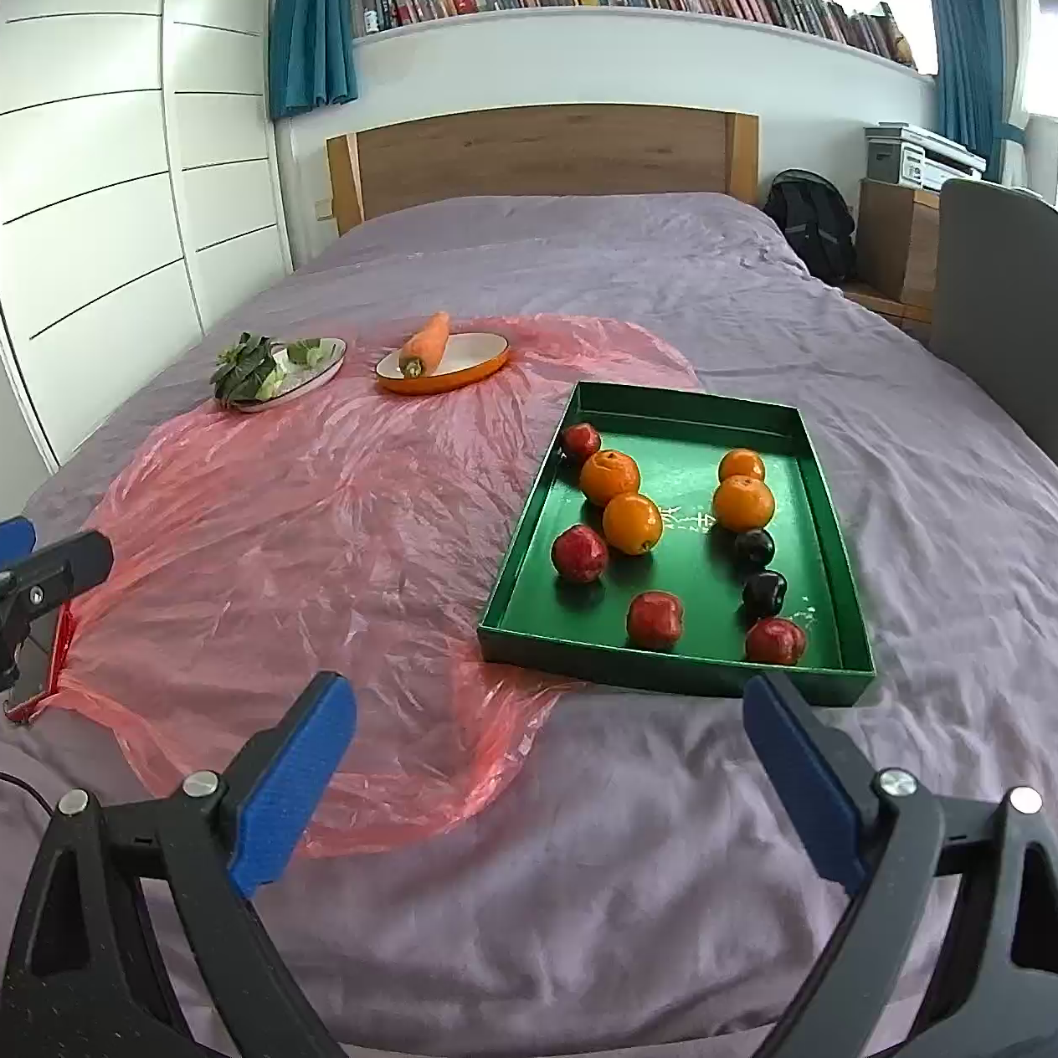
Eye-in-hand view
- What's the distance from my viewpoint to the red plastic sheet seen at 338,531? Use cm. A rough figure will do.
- 38 cm.
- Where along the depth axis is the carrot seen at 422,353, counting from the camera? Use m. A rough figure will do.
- 0.58 m.
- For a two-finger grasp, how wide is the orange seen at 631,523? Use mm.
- 39 mm.
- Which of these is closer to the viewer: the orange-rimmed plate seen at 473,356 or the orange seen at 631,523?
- The orange.
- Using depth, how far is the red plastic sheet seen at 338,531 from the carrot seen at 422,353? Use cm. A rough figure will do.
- 29 cm.
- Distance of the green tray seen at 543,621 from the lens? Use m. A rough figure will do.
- 0.31 m.
